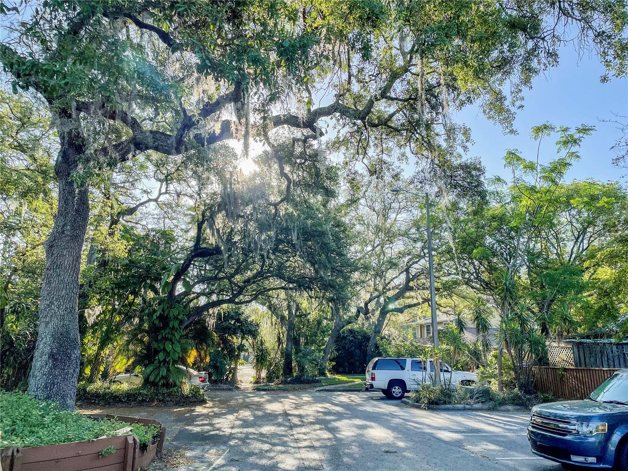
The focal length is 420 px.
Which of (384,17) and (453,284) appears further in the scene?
(453,284)

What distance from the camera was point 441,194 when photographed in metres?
12.5

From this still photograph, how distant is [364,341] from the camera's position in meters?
33.2

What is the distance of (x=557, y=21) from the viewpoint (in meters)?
9.41

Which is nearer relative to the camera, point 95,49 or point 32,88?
point 95,49

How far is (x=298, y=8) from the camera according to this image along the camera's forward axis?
8938 millimetres

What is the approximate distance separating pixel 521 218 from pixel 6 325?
19.6 meters

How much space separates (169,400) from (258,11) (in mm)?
13505

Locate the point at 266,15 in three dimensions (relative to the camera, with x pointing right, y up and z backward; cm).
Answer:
(-90, 416, -787)

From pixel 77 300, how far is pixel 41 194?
712cm

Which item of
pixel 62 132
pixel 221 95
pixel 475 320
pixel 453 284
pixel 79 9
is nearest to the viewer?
pixel 79 9

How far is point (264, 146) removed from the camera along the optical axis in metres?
11.9

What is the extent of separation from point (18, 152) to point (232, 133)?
7994 millimetres

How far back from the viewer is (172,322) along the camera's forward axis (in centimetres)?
1628

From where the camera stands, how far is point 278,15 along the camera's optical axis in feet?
25.4

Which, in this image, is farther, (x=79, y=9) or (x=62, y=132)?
(x=62, y=132)

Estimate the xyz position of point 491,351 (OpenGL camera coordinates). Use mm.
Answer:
(7387, -4797, -17297)

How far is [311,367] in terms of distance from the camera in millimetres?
25250

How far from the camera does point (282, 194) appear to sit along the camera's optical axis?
45.3ft

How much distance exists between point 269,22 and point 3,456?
7.90 m

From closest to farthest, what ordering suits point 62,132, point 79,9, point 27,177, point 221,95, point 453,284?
1. point 79,9
2. point 62,132
3. point 221,95
4. point 27,177
5. point 453,284

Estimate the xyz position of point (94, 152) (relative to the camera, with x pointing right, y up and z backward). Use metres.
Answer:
(-4.45, 1.67, -8.42)

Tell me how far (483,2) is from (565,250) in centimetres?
1466
